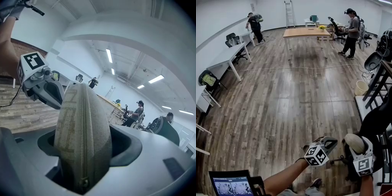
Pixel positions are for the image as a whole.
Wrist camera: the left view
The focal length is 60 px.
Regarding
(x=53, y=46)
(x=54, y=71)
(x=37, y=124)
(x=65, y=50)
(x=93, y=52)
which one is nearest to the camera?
(x=37, y=124)

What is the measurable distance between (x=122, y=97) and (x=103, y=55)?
457.0 centimetres

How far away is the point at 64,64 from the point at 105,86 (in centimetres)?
493.2

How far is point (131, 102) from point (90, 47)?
6412 mm

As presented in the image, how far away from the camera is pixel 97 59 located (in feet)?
15.853

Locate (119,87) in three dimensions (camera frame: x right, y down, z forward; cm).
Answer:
(243.5, -113.0, 649.1)

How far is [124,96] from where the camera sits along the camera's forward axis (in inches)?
246.86

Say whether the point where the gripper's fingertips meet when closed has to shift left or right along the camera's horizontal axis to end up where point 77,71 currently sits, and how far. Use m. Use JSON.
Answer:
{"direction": "left", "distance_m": 1.467}

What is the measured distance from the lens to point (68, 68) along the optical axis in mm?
3139

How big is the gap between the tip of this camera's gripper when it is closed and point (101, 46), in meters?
4.309

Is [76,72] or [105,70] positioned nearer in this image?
[76,72]

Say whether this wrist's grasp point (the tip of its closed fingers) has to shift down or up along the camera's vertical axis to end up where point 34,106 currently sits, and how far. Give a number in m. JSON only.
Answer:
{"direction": "down", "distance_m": 0.211}

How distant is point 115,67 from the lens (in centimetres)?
561.9

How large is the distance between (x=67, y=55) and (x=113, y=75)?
5.483 m

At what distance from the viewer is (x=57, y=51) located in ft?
5.876

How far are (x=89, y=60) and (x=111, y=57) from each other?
6.126ft

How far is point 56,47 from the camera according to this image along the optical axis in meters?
1.643

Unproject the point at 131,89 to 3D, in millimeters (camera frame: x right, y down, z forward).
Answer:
(3750, -969, 6212)

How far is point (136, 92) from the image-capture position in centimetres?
605.2

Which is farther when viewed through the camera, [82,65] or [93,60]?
[93,60]

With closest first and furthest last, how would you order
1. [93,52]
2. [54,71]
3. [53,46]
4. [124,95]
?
[53,46]
[54,71]
[93,52]
[124,95]

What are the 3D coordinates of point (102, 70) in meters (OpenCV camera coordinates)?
(0.622, -3.386, 6.816)

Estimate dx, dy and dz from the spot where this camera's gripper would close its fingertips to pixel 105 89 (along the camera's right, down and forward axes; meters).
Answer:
(0.894, -0.989, 6.544)

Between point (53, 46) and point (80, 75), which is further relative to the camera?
point (80, 75)

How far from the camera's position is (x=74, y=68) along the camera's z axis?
3500 millimetres

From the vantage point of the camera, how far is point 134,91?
6.119 meters

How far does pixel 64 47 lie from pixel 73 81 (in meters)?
1.957
